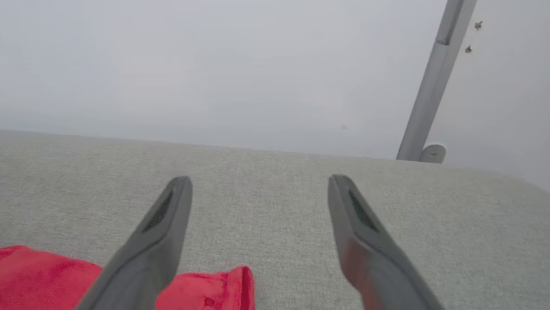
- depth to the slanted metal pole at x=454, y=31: 518 millimetres
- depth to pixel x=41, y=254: 256 millimetres
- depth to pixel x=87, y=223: 293 millimetres
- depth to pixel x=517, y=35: 526 millimetres
